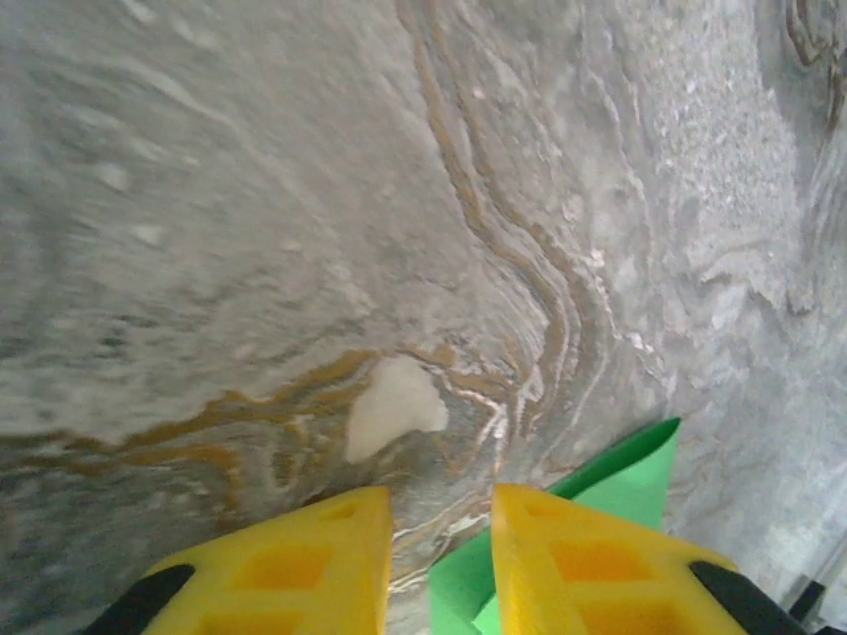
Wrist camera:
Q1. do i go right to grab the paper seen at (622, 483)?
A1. Yes.

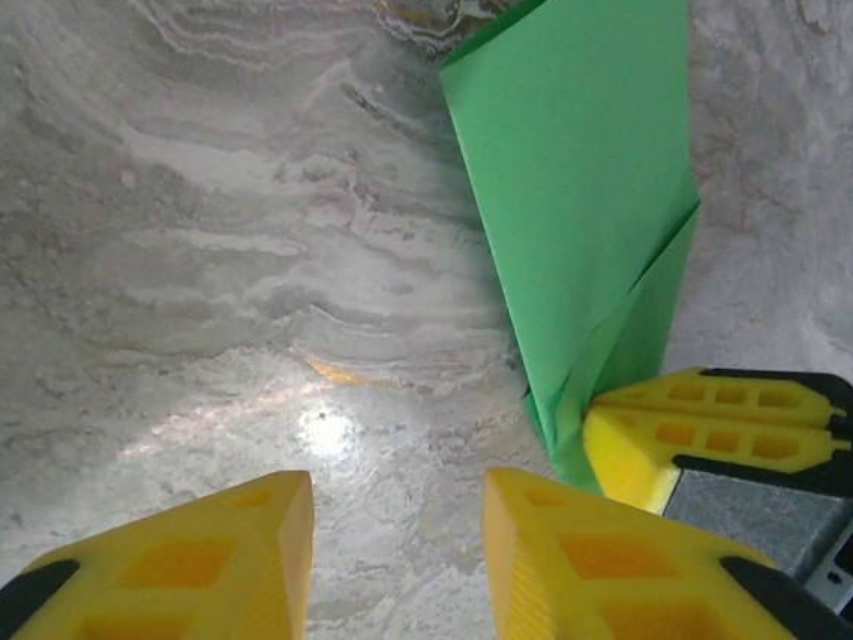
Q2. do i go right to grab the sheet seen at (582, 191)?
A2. Yes.

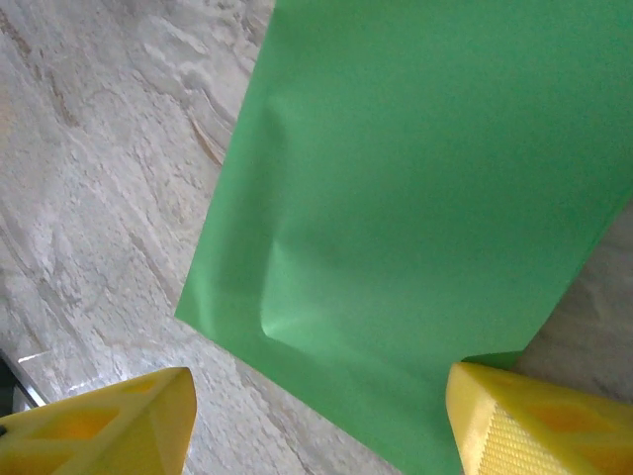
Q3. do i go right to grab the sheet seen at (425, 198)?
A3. Yes.

